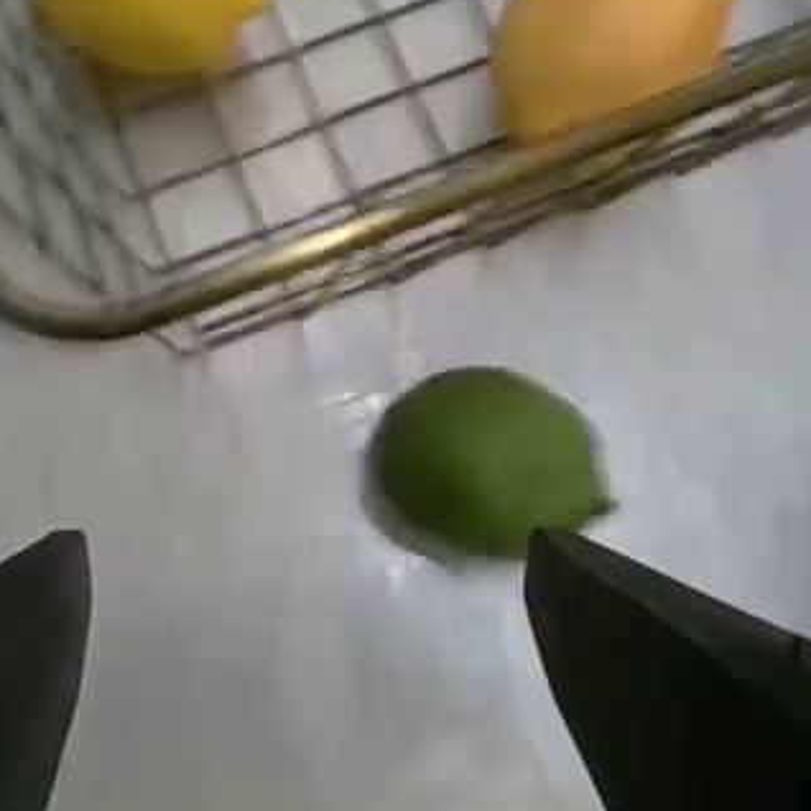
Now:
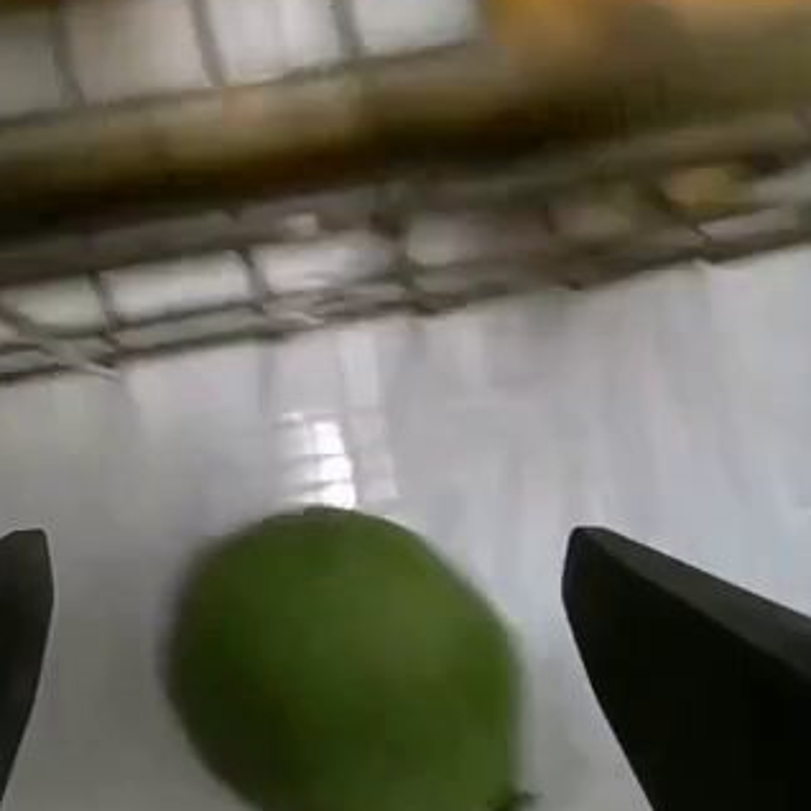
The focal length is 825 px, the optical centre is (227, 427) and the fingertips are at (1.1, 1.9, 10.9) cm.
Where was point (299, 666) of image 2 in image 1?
[464, 450]
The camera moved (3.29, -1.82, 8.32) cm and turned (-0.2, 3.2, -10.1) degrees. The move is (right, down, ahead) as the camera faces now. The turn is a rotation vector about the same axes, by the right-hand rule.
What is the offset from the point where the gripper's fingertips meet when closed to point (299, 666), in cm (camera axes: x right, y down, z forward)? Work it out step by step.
Same point in image 1: (464, 450)
Lens distortion: small
Without the rotation = (464, 450) rotated by (0.2, -3.2, 10.1) degrees = (408, 483)
Disparity in y = 483 - 666 = -183 px
Pixels from centre = 483 - 427 = 56 px
Depth = (focal length * move down - pixels from centre * move ahead) / disparity = (825 * (-1.82) - 56 * 8.32) / (-183) = (-1501.5 - 465.92) / (-183) = -1967.42 / (-183) = 10.8 cm
Right of the camera = (x - centre x) * depth / focal length = (299 - 227) * 10.8 / 825 = 0.9 cm
Down from the camera = (y - centre y) * depth / focal length = (666 - 427) * 10.8 / 825 = 3.1 cm
Offset = (right, down, depth) - fingertips = (0.9, 3.1, 10.8) - (1.1, 1.9, 10.9) = (-0.2, 1.2, -0.1) cm
Between the fingers? maybe
